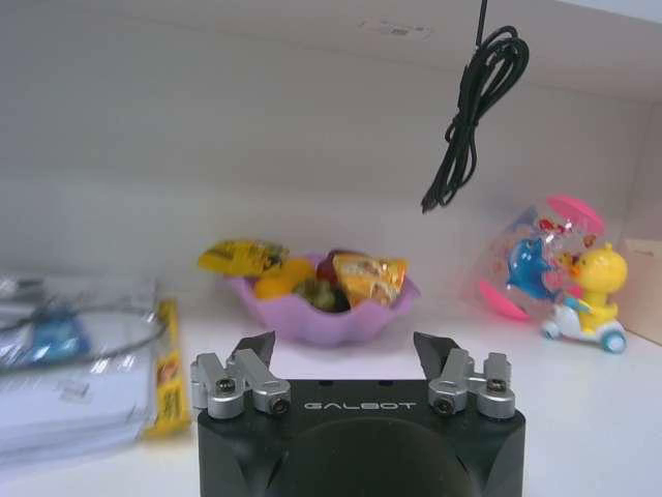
Which of the surface at (331, 113) and the surface at (150, 373) is the camera farther from?
the surface at (331, 113)
What is the depth value of the surface at (133, 173)?
about 49.2 cm
From the camera's point of view, is the surface at (628, 94) more than 40 cm away? True or false?
true
The surface at (215, 29) vs the surface at (535, 449): how much deeper into the scene is the first?
about 18.3 cm
What's the distance to the surface at (492, 87) from the camera position?
about 29.4 cm
